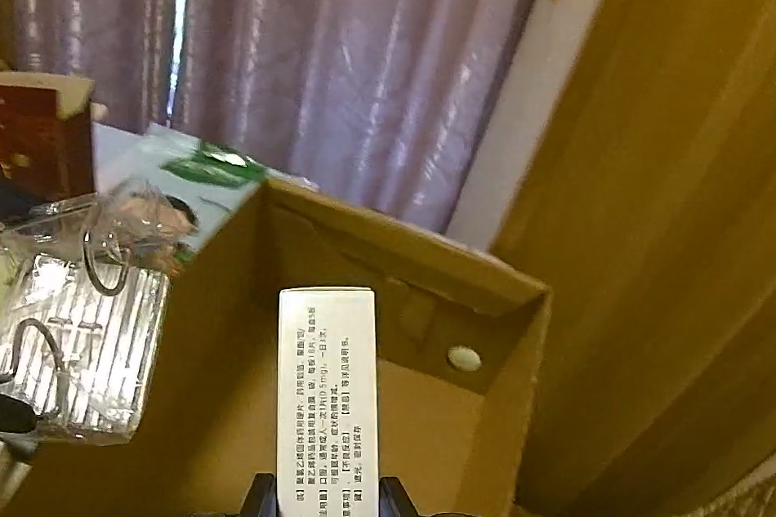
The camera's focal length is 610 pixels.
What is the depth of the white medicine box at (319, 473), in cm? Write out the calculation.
Physical size ≈ 2.2 cm
Edges: (275, 473), (379, 473)
Size in the image = 379 − 275 = 104 px
Distance from the camera = focal length × physical size ÷ size in the image = 610 × 2.2 ÷ 104 = 12.9 cm
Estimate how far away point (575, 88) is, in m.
0.443
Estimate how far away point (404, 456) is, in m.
0.420
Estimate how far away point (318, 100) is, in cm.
141.4
